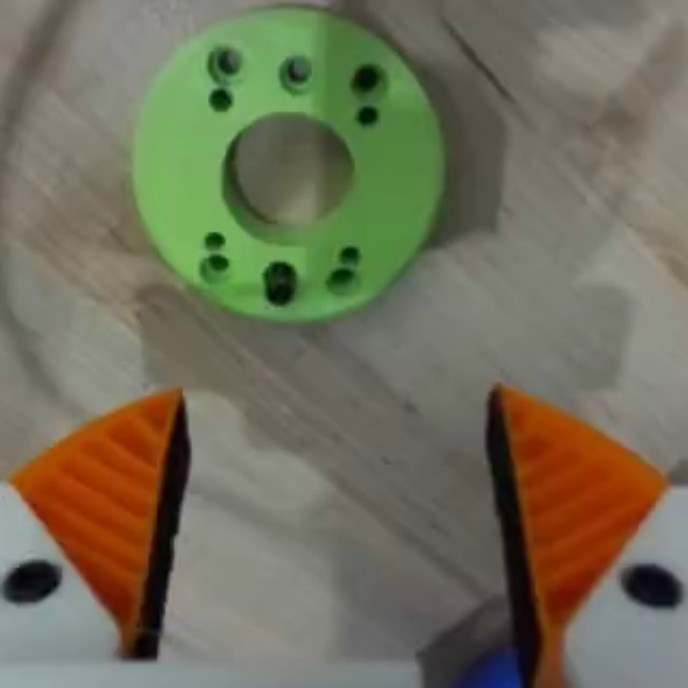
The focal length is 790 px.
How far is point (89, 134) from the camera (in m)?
0.235
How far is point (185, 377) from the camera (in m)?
0.273
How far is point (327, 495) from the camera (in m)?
0.297
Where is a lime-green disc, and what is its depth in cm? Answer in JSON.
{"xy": [284, 61], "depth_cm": 20.8}
